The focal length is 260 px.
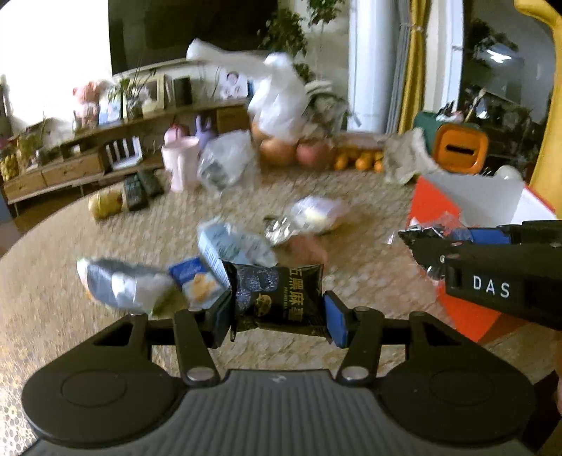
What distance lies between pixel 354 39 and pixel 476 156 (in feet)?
4.408

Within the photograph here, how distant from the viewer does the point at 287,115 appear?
473 millimetres

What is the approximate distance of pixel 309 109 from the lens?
501 millimetres

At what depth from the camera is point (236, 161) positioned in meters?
0.480

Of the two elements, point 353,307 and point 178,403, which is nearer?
point 178,403

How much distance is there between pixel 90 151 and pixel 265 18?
147.8cm

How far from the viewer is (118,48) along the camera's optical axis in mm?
1223

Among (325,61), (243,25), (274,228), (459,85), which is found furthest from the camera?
(325,61)

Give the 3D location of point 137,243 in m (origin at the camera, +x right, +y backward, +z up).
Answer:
(-0.229, -0.380, -0.016)

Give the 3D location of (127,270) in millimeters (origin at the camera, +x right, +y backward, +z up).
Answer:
(-175, -266, -43)

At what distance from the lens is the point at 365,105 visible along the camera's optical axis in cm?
153.7

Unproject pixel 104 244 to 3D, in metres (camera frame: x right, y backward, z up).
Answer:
(-0.299, -0.378, -0.019)

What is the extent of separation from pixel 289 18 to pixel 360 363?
71.85 inches

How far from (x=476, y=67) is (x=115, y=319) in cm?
246.6

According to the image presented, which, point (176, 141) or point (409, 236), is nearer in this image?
point (409, 236)

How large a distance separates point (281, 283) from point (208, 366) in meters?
0.085

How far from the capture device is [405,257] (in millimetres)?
340

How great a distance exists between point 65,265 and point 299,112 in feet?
1.675

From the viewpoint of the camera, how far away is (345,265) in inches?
13.12

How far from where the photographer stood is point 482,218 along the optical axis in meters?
0.363

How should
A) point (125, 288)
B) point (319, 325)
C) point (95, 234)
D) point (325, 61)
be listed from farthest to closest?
point (325, 61), point (95, 234), point (125, 288), point (319, 325)

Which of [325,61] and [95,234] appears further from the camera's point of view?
[325,61]

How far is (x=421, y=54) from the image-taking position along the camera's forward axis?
1171 mm
